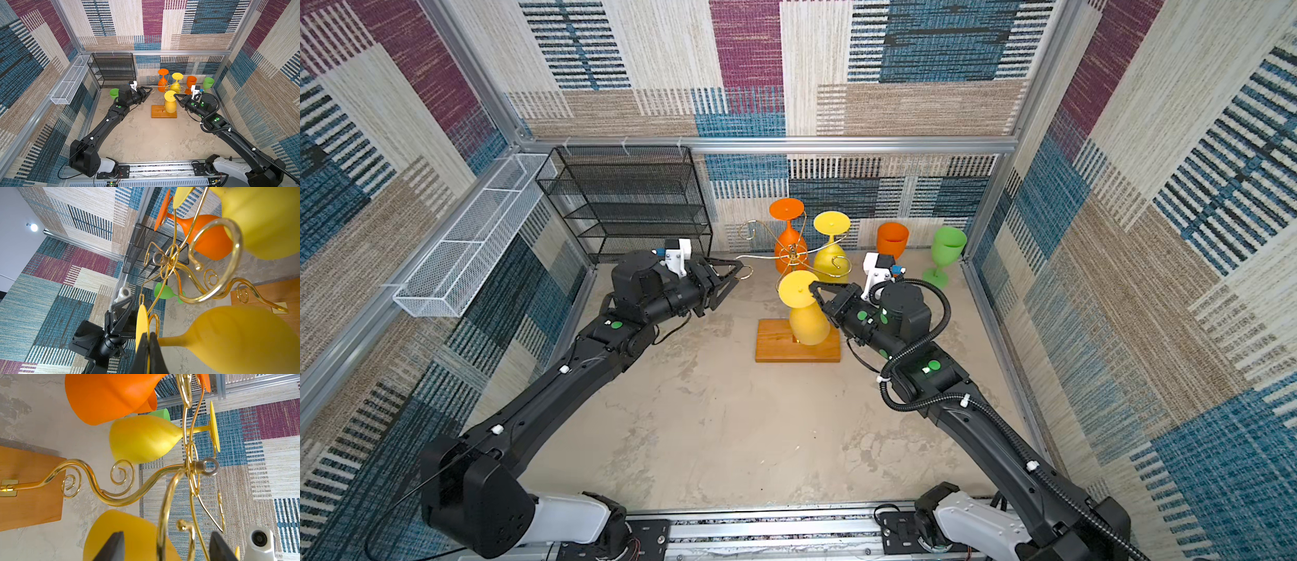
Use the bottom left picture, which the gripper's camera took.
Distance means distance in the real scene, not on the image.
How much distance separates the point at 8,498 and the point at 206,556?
1.297 ft

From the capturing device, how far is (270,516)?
0.635m

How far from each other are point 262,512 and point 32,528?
26.54 inches

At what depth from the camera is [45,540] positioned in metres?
0.406

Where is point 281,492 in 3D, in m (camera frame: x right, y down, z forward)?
(0.460, 0.081, 0.623)

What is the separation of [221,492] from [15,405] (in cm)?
66.6

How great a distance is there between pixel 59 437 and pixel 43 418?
0.053 metres

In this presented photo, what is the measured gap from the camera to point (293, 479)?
608mm

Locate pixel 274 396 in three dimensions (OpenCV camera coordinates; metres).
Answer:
(0.486, -0.258, 0.641)

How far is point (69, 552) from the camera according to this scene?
1.511 ft

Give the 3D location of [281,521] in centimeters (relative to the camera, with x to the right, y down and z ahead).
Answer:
(45.0, 16.9, 62.1)

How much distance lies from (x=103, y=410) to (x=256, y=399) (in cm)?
67.5

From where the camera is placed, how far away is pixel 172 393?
2.529 feet

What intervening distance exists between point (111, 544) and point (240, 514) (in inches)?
27.43

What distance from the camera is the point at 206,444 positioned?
74.4 cm

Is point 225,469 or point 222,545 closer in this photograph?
point 222,545

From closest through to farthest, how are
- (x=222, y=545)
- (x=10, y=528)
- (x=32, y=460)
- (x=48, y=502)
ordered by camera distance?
(x=222, y=545), (x=10, y=528), (x=32, y=460), (x=48, y=502)

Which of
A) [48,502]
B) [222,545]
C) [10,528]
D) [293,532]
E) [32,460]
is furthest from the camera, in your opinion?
[293,532]

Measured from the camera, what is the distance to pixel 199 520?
73.9 centimetres

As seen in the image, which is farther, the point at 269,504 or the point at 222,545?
the point at 269,504

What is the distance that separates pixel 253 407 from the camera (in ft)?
2.202

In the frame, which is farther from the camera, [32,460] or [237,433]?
[237,433]

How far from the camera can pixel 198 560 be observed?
0.732 metres
